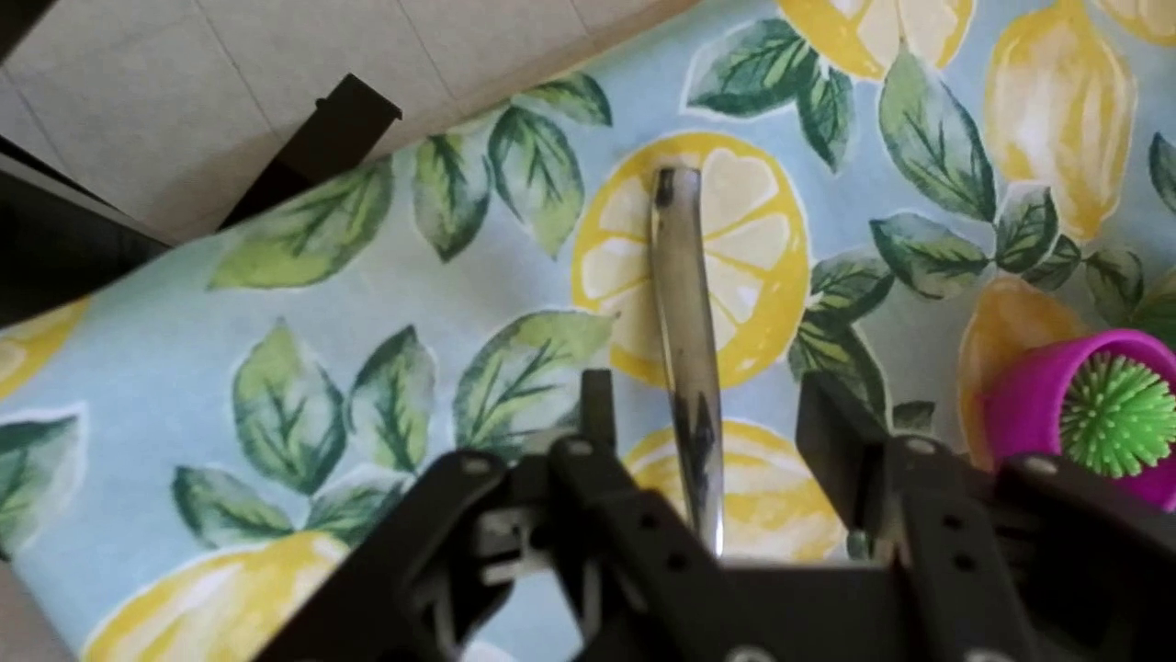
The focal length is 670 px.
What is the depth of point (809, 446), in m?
0.166
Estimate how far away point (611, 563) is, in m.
0.093
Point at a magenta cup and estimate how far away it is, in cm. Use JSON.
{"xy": [1029, 394], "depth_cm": 20.3}
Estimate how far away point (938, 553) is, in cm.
8.9
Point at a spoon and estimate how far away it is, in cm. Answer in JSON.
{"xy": [684, 321], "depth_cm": 19.0}
